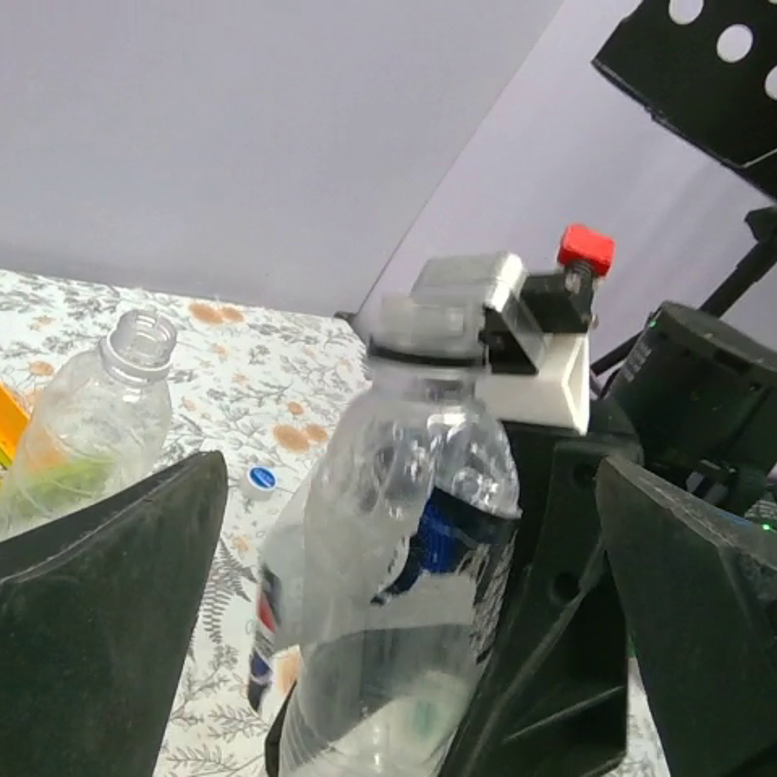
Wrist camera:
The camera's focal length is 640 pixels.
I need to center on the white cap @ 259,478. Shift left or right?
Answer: Left.
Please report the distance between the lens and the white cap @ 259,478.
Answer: I'd say 560 mm.
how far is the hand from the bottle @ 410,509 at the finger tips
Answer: The gap is 10 mm.
